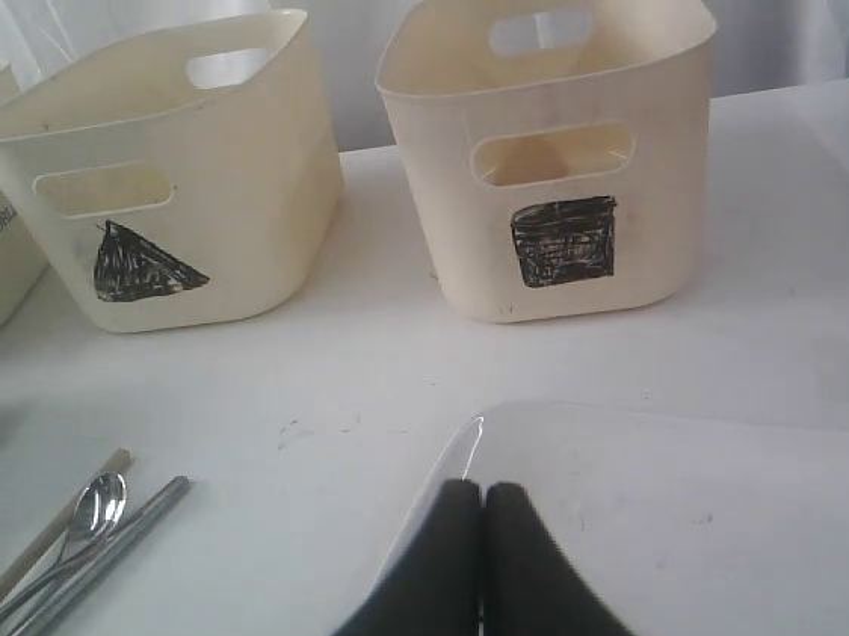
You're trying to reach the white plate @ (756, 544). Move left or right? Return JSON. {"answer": "right"}
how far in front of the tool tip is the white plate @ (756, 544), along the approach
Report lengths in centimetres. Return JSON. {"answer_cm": 15.9}
